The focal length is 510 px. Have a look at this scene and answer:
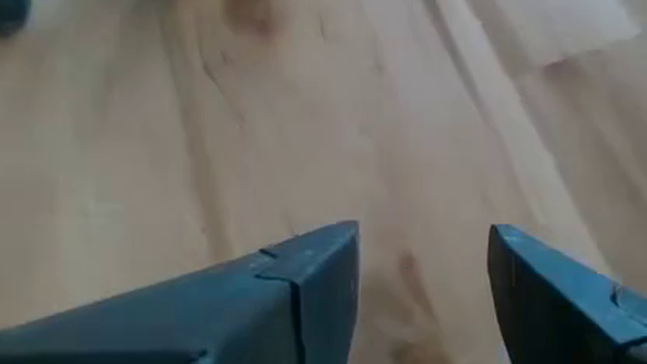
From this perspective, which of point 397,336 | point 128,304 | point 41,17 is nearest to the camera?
point 128,304

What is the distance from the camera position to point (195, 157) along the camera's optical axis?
0.153m

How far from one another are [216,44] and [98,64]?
0.039 m

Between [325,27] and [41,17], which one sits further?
[41,17]

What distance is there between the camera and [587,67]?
140mm

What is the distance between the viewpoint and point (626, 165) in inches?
5.04

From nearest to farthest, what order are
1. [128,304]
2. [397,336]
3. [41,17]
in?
1. [128,304]
2. [397,336]
3. [41,17]

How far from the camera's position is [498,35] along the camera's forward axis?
0.150 m

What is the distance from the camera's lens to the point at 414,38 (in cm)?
15.4

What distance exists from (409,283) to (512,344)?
4.1 cm

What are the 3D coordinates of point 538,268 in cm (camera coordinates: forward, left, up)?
(7.9, -3.5, -1.4)

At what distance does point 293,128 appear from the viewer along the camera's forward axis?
0.150m

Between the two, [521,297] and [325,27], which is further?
[325,27]

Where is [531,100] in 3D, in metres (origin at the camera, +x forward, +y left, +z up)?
(0.140, -0.060, 0.024)

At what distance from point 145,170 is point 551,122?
11.8 centimetres

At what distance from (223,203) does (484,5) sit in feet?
0.331

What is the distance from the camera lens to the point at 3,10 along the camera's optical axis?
177mm

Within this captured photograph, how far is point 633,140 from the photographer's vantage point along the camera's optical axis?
130mm

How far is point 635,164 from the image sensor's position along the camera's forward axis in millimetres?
128

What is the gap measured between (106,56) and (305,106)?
0.233ft

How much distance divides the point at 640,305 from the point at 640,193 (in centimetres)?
7.4

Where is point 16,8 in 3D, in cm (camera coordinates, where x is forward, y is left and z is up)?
(17.9, 10.3, 5.9)

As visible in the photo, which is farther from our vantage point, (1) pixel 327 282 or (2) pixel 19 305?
(2) pixel 19 305
